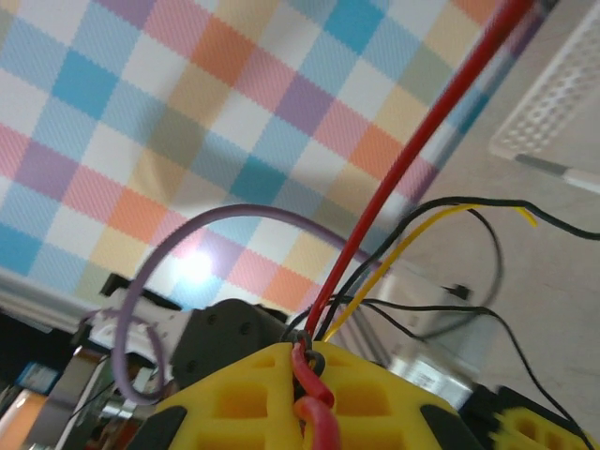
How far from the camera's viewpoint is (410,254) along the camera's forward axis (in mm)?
688

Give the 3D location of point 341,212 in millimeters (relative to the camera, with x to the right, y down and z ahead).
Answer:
(98, -30, 781)

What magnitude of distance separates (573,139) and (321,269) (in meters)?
0.50

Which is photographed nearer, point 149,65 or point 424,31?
point 149,65

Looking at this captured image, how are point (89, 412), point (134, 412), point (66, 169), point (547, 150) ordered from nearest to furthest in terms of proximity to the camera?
point (547, 150) → point (66, 169) → point (89, 412) → point (134, 412)

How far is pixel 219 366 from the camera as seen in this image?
193 millimetres

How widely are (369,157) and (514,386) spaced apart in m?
0.48

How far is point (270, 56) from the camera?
26.27 inches

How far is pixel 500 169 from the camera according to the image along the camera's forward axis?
1.922ft

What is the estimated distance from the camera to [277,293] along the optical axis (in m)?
0.82

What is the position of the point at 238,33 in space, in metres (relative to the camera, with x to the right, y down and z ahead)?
(-0.101, -0.342, 0.648)

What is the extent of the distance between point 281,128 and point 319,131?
0.07 meters

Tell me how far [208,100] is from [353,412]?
68.1 cm

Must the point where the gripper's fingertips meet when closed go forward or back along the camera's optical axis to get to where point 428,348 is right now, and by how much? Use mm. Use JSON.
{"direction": "forward", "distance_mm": 56}

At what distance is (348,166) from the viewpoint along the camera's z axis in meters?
0.75

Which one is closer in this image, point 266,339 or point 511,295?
point 266,339

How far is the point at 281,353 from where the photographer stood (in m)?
0.08

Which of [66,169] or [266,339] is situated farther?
[66,169]

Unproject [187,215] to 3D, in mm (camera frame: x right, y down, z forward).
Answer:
(-214, -22, 733)

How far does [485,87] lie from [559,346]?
557mm

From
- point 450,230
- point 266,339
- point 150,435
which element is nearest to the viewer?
point 150,435

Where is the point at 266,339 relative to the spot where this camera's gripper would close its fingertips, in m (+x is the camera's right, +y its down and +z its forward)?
(-0.016, 0.023, 0.097)

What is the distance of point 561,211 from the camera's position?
17.91 inches

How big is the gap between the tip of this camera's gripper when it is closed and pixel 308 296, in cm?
75.2

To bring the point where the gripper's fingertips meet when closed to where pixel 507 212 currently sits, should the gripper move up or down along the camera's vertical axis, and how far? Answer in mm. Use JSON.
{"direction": "up", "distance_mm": 55}

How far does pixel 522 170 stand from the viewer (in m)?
0.54

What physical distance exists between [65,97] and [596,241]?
2.651 ft
